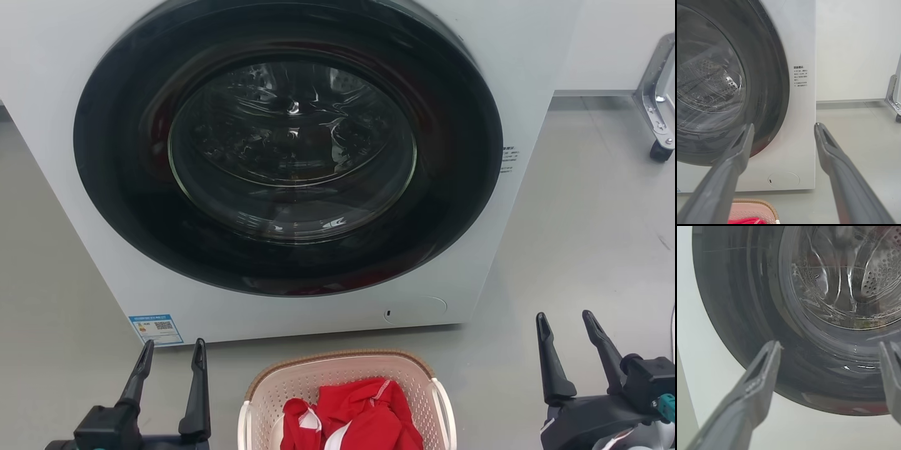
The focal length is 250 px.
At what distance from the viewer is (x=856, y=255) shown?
36.1 cm

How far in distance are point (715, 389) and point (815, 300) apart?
0.221m

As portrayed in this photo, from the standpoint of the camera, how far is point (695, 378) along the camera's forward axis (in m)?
0.434

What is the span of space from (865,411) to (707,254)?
0.339 m

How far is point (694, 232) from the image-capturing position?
0.974 feet

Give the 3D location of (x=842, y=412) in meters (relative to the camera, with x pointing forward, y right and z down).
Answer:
(0.430, 0.092, 0.127)

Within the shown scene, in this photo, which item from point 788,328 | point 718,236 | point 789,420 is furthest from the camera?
point 789,420

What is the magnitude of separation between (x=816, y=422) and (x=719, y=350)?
0.232 m

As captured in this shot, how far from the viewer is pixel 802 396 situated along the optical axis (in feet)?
1.352

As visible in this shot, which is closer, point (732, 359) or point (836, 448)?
point (732, 359)

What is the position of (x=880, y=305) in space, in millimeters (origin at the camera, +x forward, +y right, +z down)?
(411, 153, -54)

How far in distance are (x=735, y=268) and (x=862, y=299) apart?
0.206 meters

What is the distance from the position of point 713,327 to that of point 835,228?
0.695ft

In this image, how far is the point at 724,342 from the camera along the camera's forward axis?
36.3 cm

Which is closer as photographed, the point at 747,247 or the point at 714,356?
the point at 747,247

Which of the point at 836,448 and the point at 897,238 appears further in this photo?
the point at 836,448

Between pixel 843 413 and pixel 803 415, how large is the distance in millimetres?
80

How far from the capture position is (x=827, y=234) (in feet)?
1.113

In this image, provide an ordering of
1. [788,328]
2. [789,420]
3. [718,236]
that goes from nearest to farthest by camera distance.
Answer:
[718,236] < [788,328] < [789,420]

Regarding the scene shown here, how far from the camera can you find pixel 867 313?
0.417 m

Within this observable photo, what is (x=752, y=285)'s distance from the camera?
1.098ft

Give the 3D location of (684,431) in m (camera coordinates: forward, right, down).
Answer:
(0.698, -0.263, 0.236)

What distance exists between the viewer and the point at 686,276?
1.129ft
